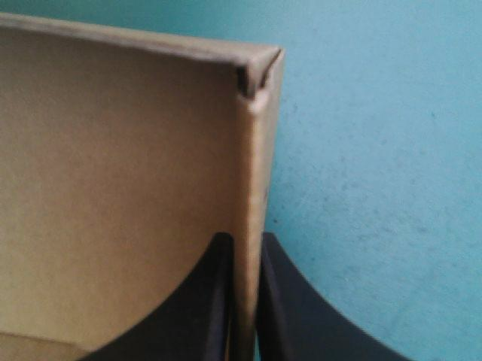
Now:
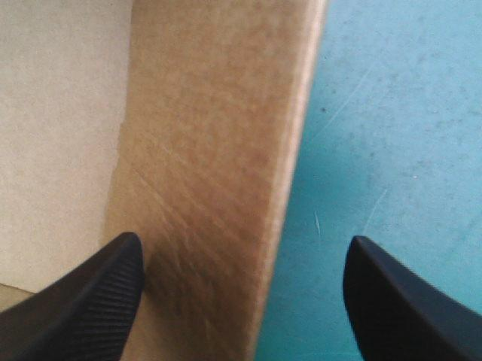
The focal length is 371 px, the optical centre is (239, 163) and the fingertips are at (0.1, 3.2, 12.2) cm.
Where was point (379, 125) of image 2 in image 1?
[317, 235]
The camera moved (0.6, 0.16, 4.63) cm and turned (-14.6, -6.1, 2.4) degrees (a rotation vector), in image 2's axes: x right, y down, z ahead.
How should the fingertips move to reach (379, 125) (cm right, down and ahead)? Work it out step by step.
Same point in image 1: (317, 235)
Lens distortion: small
With the camera's turn undone = (317, 235) rotated by (14.6, 6.1, -2.4) degrees = (359, 136)
Disparity in x = 359 − 379 = -20 px
Pixels from centre = 359 − 239 = 120 px
Depth = (focal length × move right − pixels from centre × move ahead) / disparity = (371 × 0.6 − 120 × 4.63) / (-20) = (222.6 − 555.6) / (-20) = -333 / (-20) = 16.6 cm
Right of the camera = (x − centre x) × depth / focal length = (379 − 239) × 16.6 / 371 = 6.3 cm
Down from the camera = (y − centre y) × depth / focal length = (125 − 163) × 16.6 / 371 = -1.7 cm
From the fingertips = (right, down, depth) − fingertips = (6.3, -1.7, 16.6) − (0.1, 3.2, 12.2) = (6.2, -4.9, 4.4) cm
Between the fingers? no
